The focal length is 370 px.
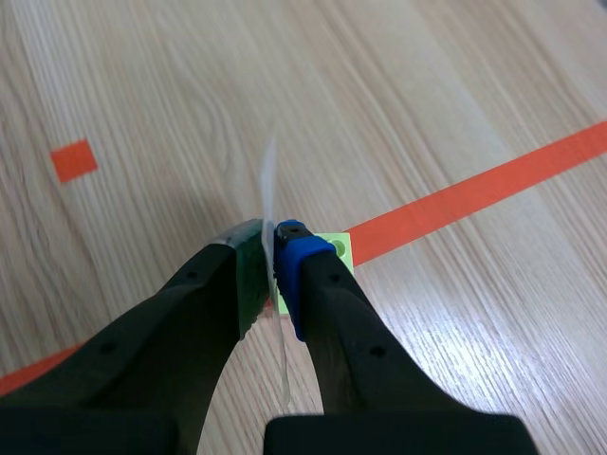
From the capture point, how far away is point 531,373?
194 mm

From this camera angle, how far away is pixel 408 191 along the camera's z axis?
219 mm

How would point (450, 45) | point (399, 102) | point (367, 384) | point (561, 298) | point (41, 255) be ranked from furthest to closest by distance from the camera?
1. point (450, 45)
2. point (399, 102)
3. point (561, 298)
4. point (41, 255)
5. point (367, 384)

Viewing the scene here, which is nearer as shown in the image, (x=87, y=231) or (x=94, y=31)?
(x=87, y=231)

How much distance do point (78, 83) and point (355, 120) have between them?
16.5cm

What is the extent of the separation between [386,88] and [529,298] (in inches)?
6.04

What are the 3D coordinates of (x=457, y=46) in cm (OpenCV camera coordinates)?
(10.5, -12.7, 26.0)

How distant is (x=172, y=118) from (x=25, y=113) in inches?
3.14

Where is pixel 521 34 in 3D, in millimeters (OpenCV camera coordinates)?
(157, -142, 272)

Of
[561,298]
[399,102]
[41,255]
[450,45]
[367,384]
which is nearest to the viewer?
[367,384]

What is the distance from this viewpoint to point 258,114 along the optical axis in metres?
0.223

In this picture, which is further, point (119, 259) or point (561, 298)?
point (561, 298)

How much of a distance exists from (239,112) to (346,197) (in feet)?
0.269

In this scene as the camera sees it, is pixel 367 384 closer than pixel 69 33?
Yes

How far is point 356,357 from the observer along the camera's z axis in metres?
0.064

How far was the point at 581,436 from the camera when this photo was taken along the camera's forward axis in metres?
0.187

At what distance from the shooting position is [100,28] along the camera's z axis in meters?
0.228

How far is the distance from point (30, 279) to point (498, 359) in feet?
0.790

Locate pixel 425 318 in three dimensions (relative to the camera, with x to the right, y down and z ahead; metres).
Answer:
(0.062, 0.049, 0.197)

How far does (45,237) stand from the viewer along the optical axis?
18.6 centimetres

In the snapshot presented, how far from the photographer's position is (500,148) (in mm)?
237

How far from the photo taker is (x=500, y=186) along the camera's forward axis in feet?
0.748

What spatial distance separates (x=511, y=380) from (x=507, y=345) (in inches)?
0.69
